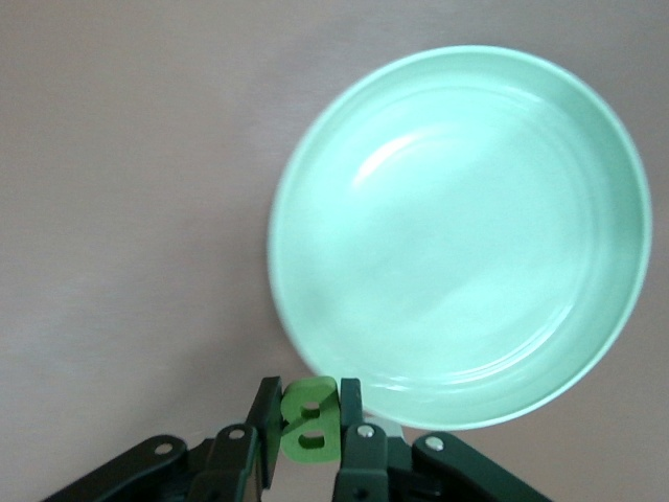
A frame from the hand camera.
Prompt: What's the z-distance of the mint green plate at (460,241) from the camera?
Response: 230 mm.

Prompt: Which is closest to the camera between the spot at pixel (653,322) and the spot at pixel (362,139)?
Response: The spot at pixel (362,139).

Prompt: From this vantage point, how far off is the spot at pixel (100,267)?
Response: 223 mm.

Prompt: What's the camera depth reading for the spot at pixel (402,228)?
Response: 227 mm.

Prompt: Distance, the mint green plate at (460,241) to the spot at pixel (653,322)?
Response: 138 mm.

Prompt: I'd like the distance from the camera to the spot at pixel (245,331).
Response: 233 mm.

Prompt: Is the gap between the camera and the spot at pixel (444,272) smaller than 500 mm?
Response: Yes.

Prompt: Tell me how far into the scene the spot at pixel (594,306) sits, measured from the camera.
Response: 228 mm.

